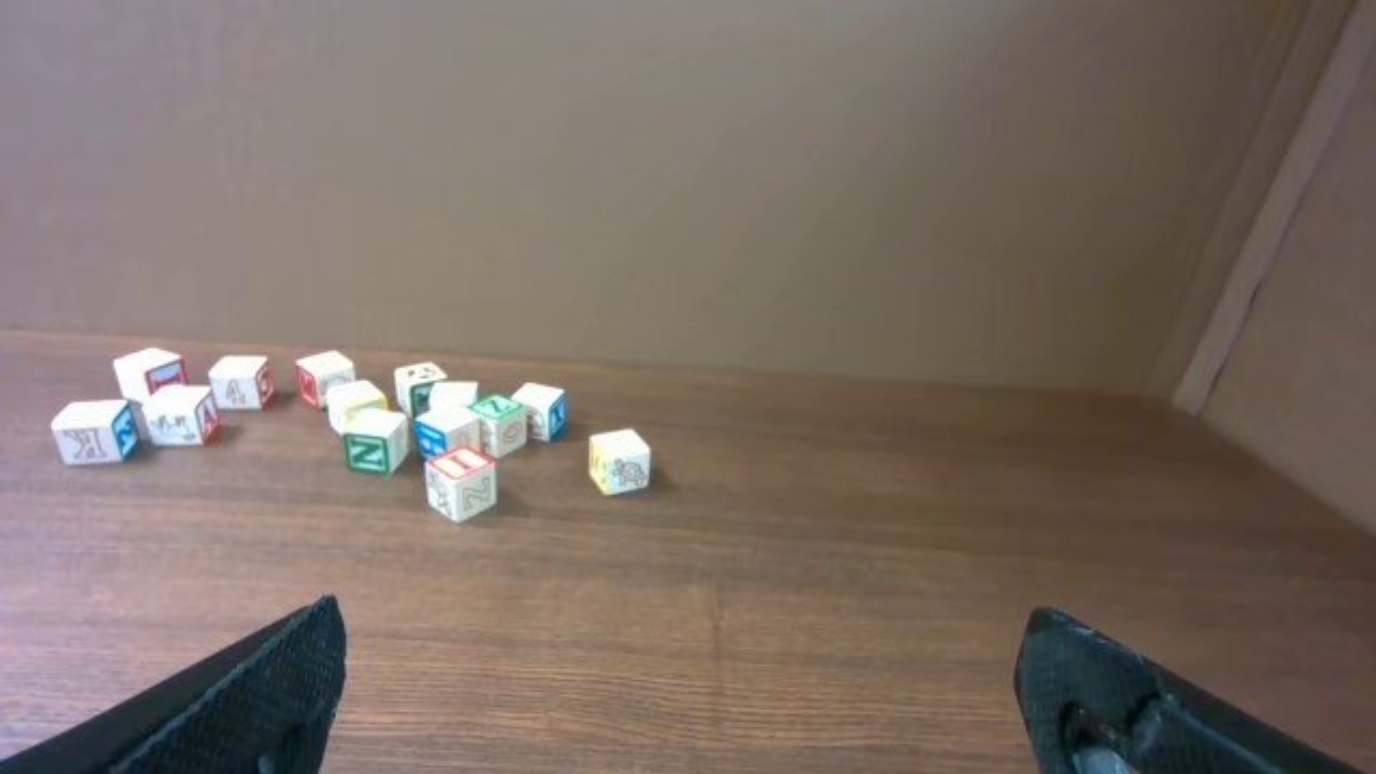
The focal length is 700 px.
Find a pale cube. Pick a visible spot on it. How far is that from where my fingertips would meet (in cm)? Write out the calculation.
Where the fingertips would meet: pixel (679, 641), depth ≈ 9.5 cm
Pale cube: pixel (93, 426), depth ≈ 42.0 cm
Ahead = object depth - fingertip depth = 42.0 - 9.5 = 32.5 cm
Right of the fingertips ≈ -35.8 cm
Down from the fingertips ≈ -0.9 cm
Straight-line distance = √(ahead² + right² + down²) = √(32.5² + (-35.8)² + (-0.9)²) = 48.4 cm
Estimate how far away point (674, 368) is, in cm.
63.5
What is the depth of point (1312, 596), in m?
0.414
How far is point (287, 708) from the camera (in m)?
0.082
